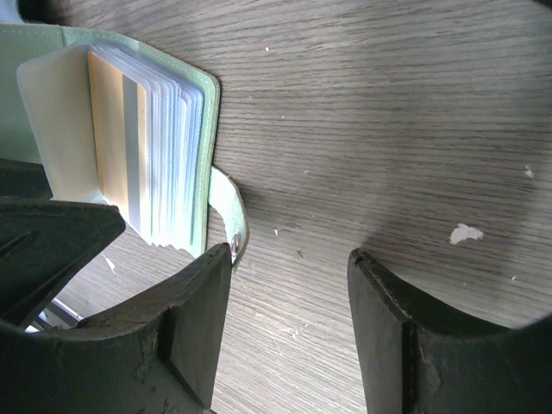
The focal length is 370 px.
What distance is the spot at (x=502, y=165) from the camera at? Tell me briefly.
Answer:
About 10.4 centimeters from the camera.
What distance is the spot at (x=248, y=115) from the camera at? Tell me briefly.
Answer:
About 16.0 centimeters from the camera.
What distance is the spot at (x=354, y=254) from the camera at? Tell me briefly.
Answer:
About 13.3 centimeters from the camera.
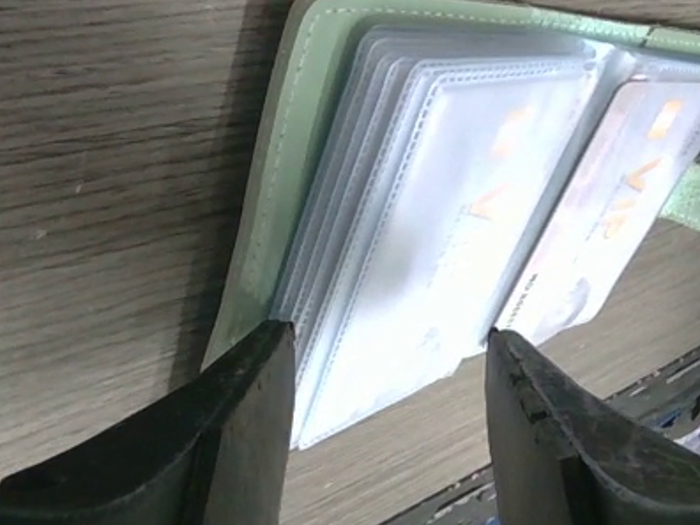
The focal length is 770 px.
What distance is the spot at (x=221, y=276) from the camera at? Tell me briefly.
Answer:
About 15.0 centimeters from the camera.
What distance is the spot at (x=559, y=350) from the camera at? Tell me briefly.
Answer:
About 27.9 centimeters from the camera.
What distance is the spot at (x=538, y=336) from the camera at? Tell me briefly.
Answer:
About 22.8 centimeters from the camera.
